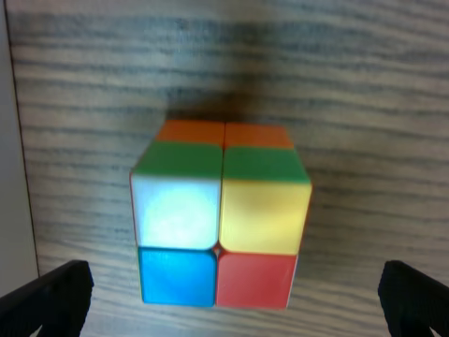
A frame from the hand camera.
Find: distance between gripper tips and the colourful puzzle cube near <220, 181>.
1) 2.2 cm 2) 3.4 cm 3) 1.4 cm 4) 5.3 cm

2) 3.4 cm

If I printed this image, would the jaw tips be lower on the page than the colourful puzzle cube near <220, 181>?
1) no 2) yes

2) yes

